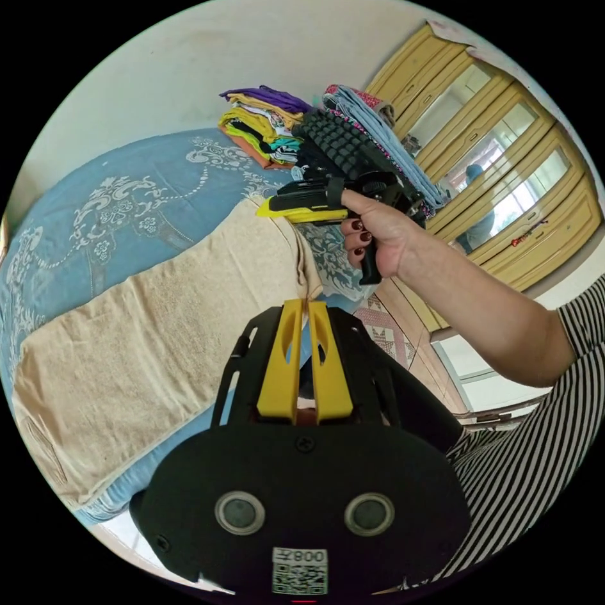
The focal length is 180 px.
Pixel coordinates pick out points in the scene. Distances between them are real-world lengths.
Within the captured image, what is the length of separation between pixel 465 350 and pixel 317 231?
2.168 m

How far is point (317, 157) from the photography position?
54.7cm

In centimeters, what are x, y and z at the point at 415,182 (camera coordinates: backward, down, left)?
(-42.8, -38.1, -35.0)

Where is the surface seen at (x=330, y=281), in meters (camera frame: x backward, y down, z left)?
(-0.518, -0.062, -0.080)

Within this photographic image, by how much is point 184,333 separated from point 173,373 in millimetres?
80

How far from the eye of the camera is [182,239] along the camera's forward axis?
15.84 inches

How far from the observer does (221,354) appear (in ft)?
1.045

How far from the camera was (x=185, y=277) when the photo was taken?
1.168 ft

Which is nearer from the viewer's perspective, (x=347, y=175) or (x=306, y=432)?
(x=306, y=432)

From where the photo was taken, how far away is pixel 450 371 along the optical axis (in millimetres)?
1768

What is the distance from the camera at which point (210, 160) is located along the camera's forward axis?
567 mm

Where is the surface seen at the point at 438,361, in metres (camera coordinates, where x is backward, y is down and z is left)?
(-1.864, 0.747, -1.755)

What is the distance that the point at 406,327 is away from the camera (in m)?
1.814

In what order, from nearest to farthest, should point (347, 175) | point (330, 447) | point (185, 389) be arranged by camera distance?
point (330, 447) → point (185, 389) → point (347, 175)

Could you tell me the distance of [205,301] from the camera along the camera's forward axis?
350 mm

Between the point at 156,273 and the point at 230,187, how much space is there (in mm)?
409

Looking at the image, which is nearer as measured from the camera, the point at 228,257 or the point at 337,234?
the point at 228,257

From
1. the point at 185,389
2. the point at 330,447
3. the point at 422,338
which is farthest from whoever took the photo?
the point at 422,338

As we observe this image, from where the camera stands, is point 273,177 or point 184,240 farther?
point 273,177

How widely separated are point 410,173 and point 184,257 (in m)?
0.690

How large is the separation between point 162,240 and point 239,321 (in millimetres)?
315

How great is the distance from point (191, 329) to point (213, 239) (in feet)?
0.787

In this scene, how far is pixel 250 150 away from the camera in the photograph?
0.644m
